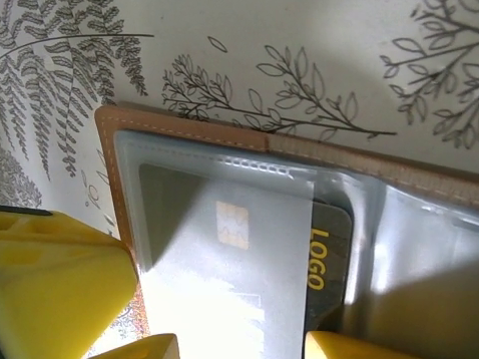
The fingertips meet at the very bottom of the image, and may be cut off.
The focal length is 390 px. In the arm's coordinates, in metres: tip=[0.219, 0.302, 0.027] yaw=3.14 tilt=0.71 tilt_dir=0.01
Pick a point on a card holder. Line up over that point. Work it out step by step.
Card holder: at (450, 277)
Going straight down, the gripper lands at: (274, 323)
Offset right in the picture ≈ 0.036 m
Offset up in the picture ≈ 0.030 m
Picture right, in the arm's axes = (cos(yaw), sin(yaw)) = (cos(3.14), sin(3.14)) = (-1.000, 0.002)
Picture up, in the arm's axes = (-sin(yaw), cos(yaw)) = (-0.002, -1.000)
Move = offset right * picture right + offset up * picture up = 0.036 * (-1.000, 0.002) + 0.030 * (-0.002, -1.000) = (-0.036, -0.030) m
Target = tip + move = (0.219, 0.302) + (-0.036, -0.030) = (0.183, 0.272) m
Length of the move = sqrt((-0.036)^2 + (-0.030)^2) = 0.047 m
Lined up before moving (within 0.02 m)? 0.047 >= 0.02, so no
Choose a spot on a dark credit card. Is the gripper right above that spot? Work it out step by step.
Dark credit card: at (332, 225)
Going straight down, the gripper lands at: (274, 323)
Offset right in the picture ≈ 0.013 m
Offset up in the picture ≈ 0.033 m
Picture right, in the arm's axes = (cos(yaw), sin(yaw)) = (cos(3.14), sin(3.14)) = (-1.000, 0.002)
Picture up, in the arm's axes = (-sin(yaw), cos(yaw)) = (-0.002, -1.000)
Move = offset right * picture right + offset up * picture up = 0.013 * (-1.000, 0.002) + 0.033 * (-0.002, -1.000) = (-0.013, -0.033) m
Target = tip + move = (0.219, 0.302) + (-0.013, -0.033) = (0.206, 0.269) m
Length of the move = sqrt((-0.013)^2 + (-0.033)^2) = 0.035 m
Lined up (within 0.02 m)? 0.035 >= 0.02, so no
